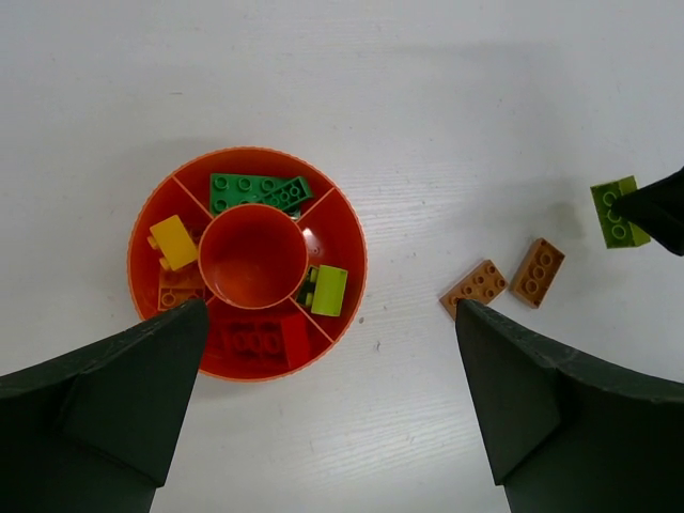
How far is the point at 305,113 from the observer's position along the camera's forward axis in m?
0.380

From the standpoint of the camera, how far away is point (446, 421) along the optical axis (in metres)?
0.378

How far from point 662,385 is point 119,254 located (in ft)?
1.151

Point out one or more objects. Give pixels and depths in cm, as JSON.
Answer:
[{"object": "red-orange bowl", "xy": [352, 247], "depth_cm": 29.8}]

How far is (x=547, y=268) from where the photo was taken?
411 millimetres

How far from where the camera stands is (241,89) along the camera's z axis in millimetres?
369

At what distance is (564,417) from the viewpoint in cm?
7.6

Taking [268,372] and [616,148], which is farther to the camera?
[616,148]

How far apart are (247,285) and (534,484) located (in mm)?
269

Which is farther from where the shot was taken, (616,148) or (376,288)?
(616,148)

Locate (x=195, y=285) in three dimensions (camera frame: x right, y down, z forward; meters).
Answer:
(-0.106, 0.017, 0.296)

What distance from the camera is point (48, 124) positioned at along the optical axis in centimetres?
32.9

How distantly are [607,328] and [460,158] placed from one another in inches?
9.19

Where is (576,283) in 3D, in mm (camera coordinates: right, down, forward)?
(238, 22, 426)

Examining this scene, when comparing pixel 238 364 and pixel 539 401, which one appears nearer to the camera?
pixel 539 401

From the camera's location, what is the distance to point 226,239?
0.288 m

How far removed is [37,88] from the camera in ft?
1.084

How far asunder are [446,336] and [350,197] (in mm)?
156
